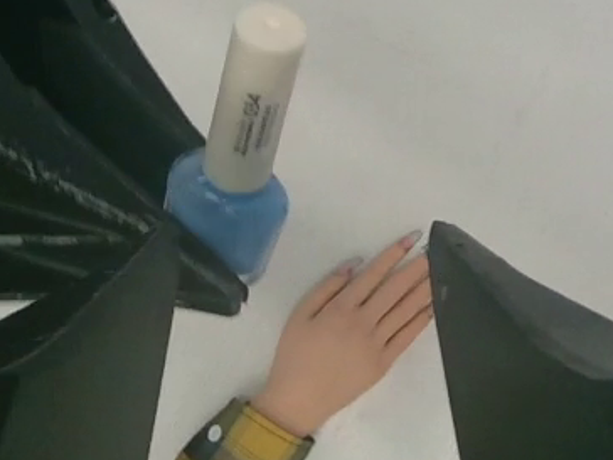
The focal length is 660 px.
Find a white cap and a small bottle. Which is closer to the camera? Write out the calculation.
White cap: at (266, 42), depth ≈ 12.6 cm
Small bottle: at (226, 194), depth ≈ 15.6 cm
Depths: 12.6 < 15.6
Answer: white cap
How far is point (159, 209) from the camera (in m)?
0.162
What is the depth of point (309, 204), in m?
0.585
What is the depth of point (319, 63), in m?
0.629
